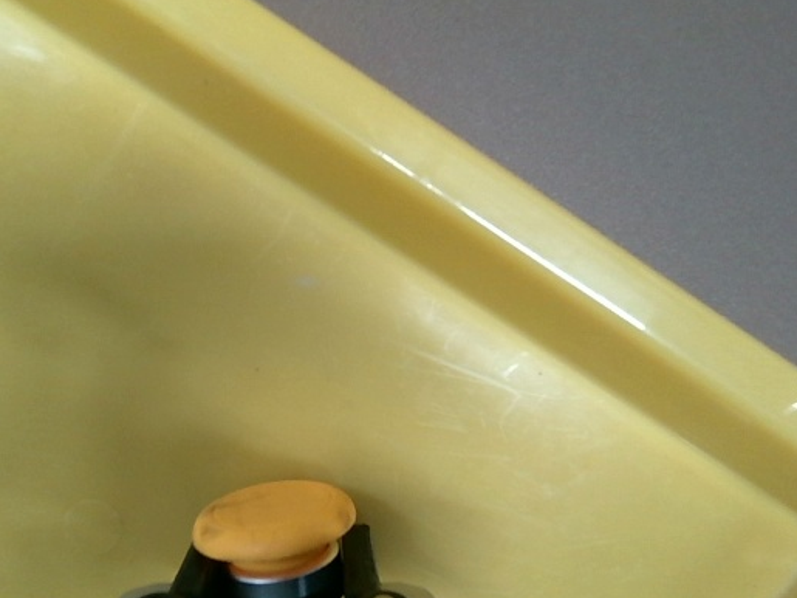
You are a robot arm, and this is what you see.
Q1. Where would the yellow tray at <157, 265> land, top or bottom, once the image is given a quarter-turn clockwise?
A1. top

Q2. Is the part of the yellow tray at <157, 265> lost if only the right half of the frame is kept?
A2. yes

